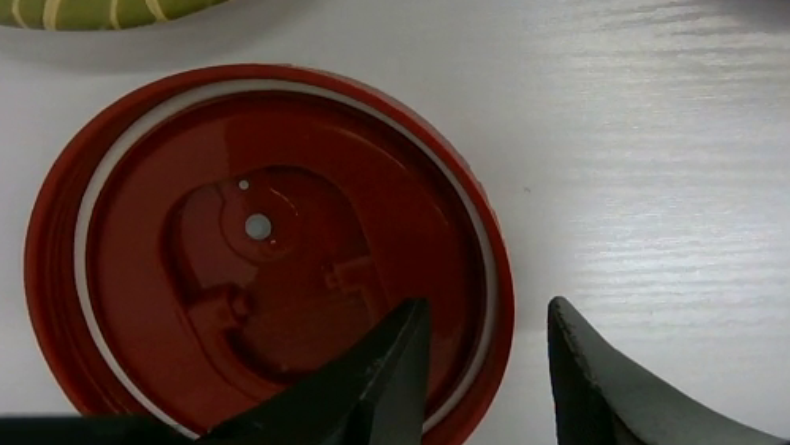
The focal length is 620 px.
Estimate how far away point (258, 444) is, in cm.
6.6
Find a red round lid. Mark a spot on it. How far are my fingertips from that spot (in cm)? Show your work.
Where the fingertips would meet: at (485, 315), depth ≈ 14.9 cm
Red round lid: at (243, 214), depth ≈ 15.5 cm
Ahead = object depth − fingertip depth = 15.5 − 14.9 = 0.6 cm
Right of the fingertips ≈ -6.1 cm
Down from the fingertips ≈ -2.4 cm
Distance = √(ahead² + right² + down²) = √(0.6² + (-6.1)² + (-2.4)²) = 6.6 cm
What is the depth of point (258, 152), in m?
0.147
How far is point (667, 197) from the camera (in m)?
0.158
